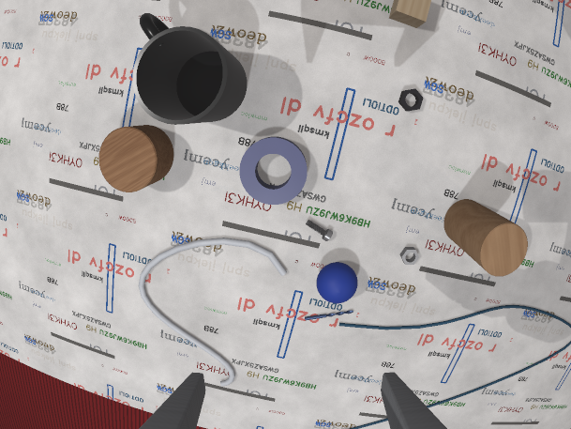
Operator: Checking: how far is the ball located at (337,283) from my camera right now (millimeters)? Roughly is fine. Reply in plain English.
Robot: In this image, the depth of the ball located at (337,283) is roughly 340 mm.
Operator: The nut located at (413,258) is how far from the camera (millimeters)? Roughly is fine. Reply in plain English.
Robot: The distance from the camera to the nut located at (413,258) comes out to 367 mm.
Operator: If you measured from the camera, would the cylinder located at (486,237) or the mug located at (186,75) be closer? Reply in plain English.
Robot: Of the cylinder located at (486,237) and the mug located at (186,75), the lower depth value goes to the cylinder.
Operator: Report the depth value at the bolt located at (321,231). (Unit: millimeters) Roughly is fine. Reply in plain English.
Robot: By my estimate, the bolt located at (321,231) is 359 mm from the camera.
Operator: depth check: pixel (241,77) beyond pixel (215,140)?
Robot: no
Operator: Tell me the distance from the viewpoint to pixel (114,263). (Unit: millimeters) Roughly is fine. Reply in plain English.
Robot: In this image, the depth of pixel (114,263) is roughly 386 mm.
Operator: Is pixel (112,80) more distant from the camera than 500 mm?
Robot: no
